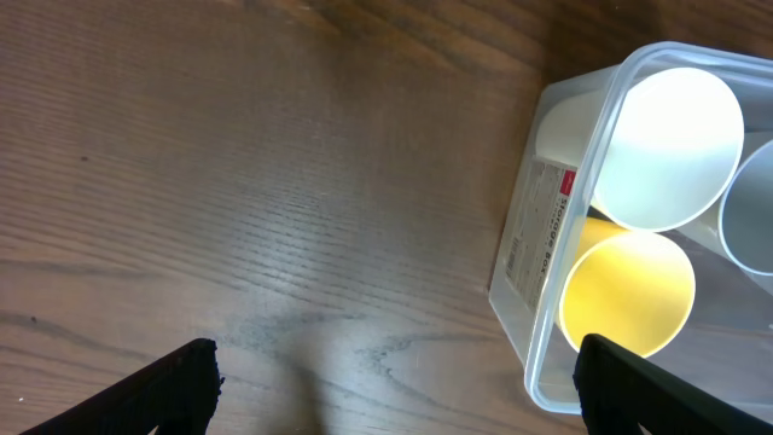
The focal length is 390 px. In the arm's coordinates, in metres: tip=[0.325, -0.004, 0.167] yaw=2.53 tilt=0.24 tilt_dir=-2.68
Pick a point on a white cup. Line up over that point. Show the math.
White cup: at (672, 158)
Spot straight below the gripper: (358, 203)
Gap right in the image ≈ 0.154 m
Gap up in the image ≈ 0.038 m
Image right, in the arm's axes = (cos(yaw), sin(yaw)) = (cos(2.53), sin(2.53)) = (-0.819, 0.574)
Image up, in the arm's axes = (-sin(yaw), cos(yaw)) = (-0.574, -0.819)
Move = gap right × image right + gap up × image up = 0.154 × (-0.819, 0.574) + 0.038 × (-0.574, -0.819) = (-0.148, 0.057) m
Target = tip + move = (0.325, -0.004) + (-0.148, 0.057) = (0.177, 0.053) m
Distance to move = √((-0.148)² + 0.057²) = 0.159 m
Lined up before moving (within 0.02 m)? 0.159 ≥ 0.02, so no
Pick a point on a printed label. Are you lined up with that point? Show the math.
Printed label: at (551, 179)
Spot straight below the gripper: (358, 203)
Gap right in the image ≈ 0.104 m
Gap up in the image ≈ 0.024 m
Image right, in the arm's axes = (cos(yaw), sin(yaw)) = (cos(2.53), sin(2.53)) = (-0.819, 0.574)
Image up, in the arm's axes = (-sin(yaw), cos(yaw)) = (-0.574, -0.819)
Move = gap right × image right + gap up × image up = 0.104 × (-0.819, 0.574) + 0.024 × (-0.574, -0.819) = (-0.099, 0.040) m
Target = tip + move = (0.325, -0.004) + (-0.099, 0.040) = (0.226, 0.036) m
Distance to move = √((-0.099)² + 0.040²) = 0.107 m
Lined up (within 0.02 m)? 0.107 ≥ 0.02, so no
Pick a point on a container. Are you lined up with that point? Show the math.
Container: at (718, 355)
Spot straight below the gripper: (358, 203)
Gap right in the image ≈ 0.307 m
Gap up in the image ≈ -0.139 m
Image right, in the arm's axes = (cos(yaw), sin(yaw)) = (cos(2.53), sin(2.53)) = (-0.819, 0.574)
Image up, in the arm's axes = (-sin(yaw), cos(yaw)) = (-0.574, -0.819)
Move = gap right × image right + gap up × image up = 0.307 × (-0.819, 0.574) + (-0.139) × (-0.574, -0.819) = (-0.172, 0.290) m
Target = tip + move = (0.325, -0.004) + (-0.172, 0.290) = (0.153, 0.286) m
Distance to move = √((-0.172)² + 0.290²) = 0.337 m
Lined up (within 0.02 m)? 0.337 ≥ 0.02, so no
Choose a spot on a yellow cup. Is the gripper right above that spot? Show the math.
Yellow cup: at (629, 289)
Spot straight below the gripper: (358, 203)
Gap right in the image ≈ 0.163 m
Gap up in the image ≈ -0.044 m
Image right, in the arm's axes = (cos(yaw), sin(yaw)) = (cos(2.53), sin(2.53)) = (-0.819, 0.574)
Image up, in the arm's axes = (-sin(yaw), cos(yaw)) = (-0.574, -0.819)
Move = gap right × image right + gap up × image up = 0.163 × (-0.819, 0.574) + (-0.044) × (-0.574, -0.819) = (-0.108, 0.130) m
Target = tip + move = (0.325, -0.004) + (-0.108, 0.130) = (0.217, 0.126) m
Distance to move = √((-0.108)² + 0.130²) = 0.169 m
Lined up (within 0.02 m)? 0.169 ≥ 0.02, so no
